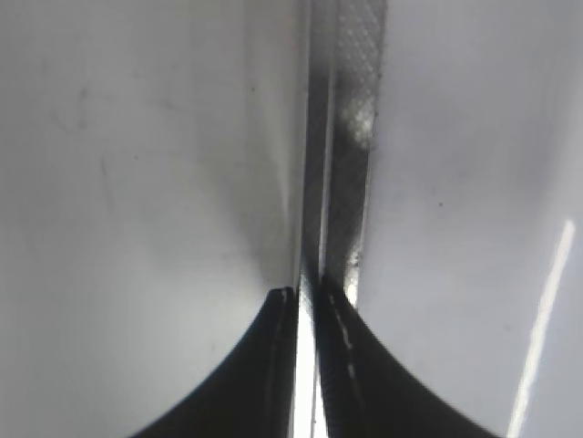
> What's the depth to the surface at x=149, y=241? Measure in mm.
The surface at x=149, y=241 sits about 122 mm away.
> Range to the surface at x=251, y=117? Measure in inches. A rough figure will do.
Estimated at 4 in.
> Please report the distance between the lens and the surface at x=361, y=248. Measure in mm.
Around 121 mm.
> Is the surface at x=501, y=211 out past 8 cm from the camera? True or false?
True
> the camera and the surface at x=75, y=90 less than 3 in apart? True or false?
False
